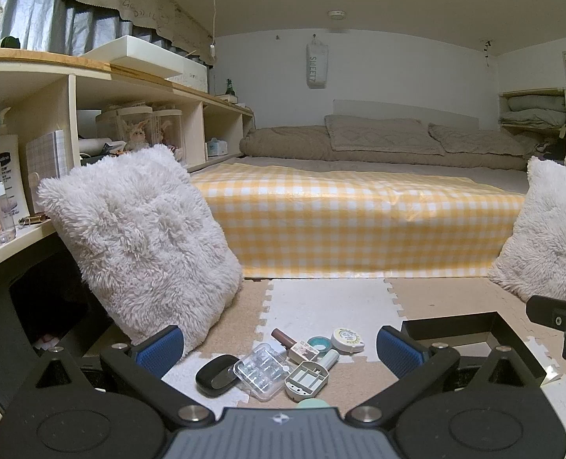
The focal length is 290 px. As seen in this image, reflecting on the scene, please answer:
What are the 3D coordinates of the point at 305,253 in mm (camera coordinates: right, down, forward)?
(55, 57, 711)

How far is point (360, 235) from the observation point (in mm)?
666

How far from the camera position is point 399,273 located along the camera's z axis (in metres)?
0.71

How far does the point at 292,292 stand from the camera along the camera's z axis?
66.5 cm

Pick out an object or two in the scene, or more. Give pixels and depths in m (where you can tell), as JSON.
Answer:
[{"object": "low shelf", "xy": [65, 91], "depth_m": 0.368}, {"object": "round white tape measure", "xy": [346, 339], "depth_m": 0.461}, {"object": "clear plastic case", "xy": [262, 371]}, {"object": "black mouse", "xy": [218, 374], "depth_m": 0.383}, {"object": "yellow checked cover", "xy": [359, 225], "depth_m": 0.649}, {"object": "teal tape roll", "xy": [319, 343], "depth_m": 0.479}]

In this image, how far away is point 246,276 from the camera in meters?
0.75

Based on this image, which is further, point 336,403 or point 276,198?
point 276,198

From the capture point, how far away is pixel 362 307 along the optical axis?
591 millimetres

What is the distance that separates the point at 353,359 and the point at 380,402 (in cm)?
42.9

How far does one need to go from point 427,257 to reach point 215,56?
6.705 feet

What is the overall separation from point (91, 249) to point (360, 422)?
0.42 metres

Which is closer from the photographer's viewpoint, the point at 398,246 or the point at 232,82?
the point at 398,246

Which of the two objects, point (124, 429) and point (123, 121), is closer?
point (124, 429)

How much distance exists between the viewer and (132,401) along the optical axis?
0.06m

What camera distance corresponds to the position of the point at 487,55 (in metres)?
1.60

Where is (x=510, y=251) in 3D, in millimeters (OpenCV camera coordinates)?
(597, 41, 599)

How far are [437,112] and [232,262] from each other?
2.05 m

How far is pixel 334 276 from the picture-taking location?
0.73 metres
